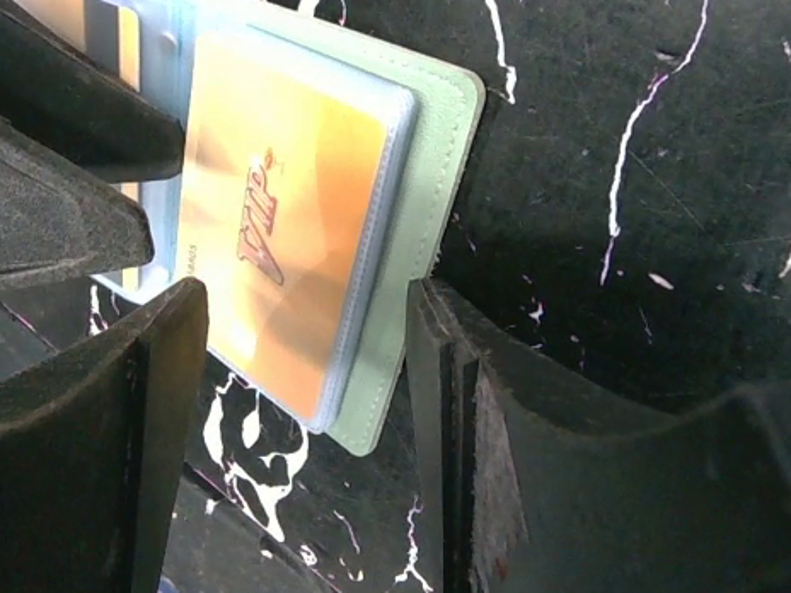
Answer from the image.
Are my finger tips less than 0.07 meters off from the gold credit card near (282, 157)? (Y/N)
Y

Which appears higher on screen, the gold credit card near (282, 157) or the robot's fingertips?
the gold credit card near (282, 157)

